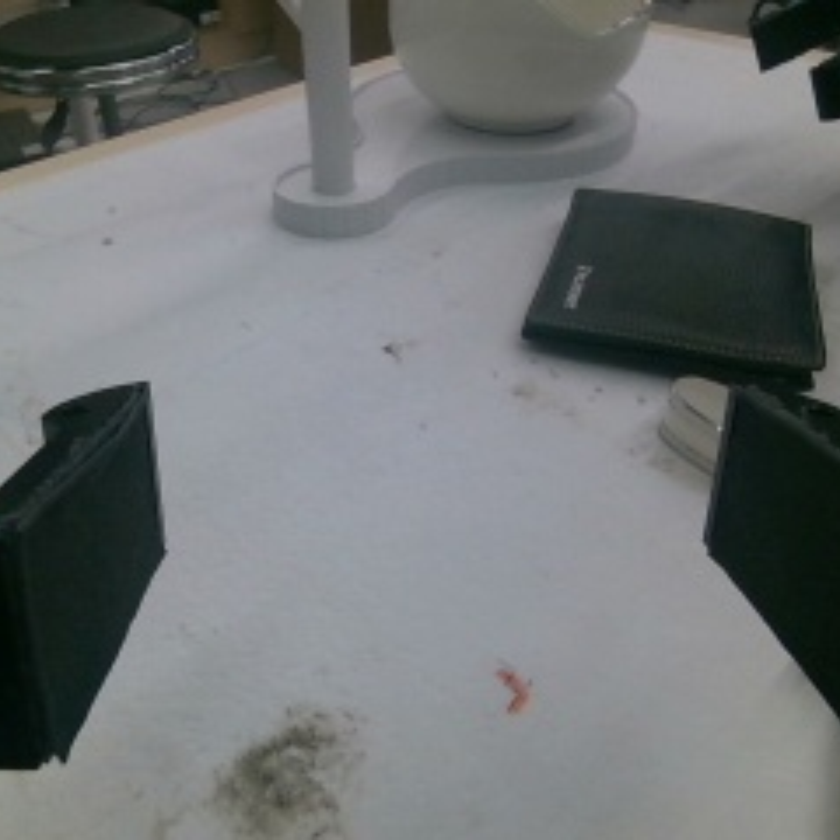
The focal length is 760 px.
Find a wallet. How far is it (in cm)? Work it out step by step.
Location: (680, 278)
Edge pixels: (552, 263), (817, 310)
Size in pixels = √((817 - 552)² + (310 - 263)²) = 269 px
Physical size ≈ 9.5 cm
Distance = focal length × physical size / size in pixels = 760 × 9.5 / 269 = 26.8 cm
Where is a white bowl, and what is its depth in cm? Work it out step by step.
Location: (512, 61)
Edge pixels: (404, 66), (628, 66)
Size in pixels = 628 - 404 = 224 px
Physical size ≈ 11.2 cm
Distance = focal length × physical size / size in pixels = 760 × 11.2 / 224 = 38.0 cm
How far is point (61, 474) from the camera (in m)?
0.079
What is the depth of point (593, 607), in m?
0.192
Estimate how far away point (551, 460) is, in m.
0.233
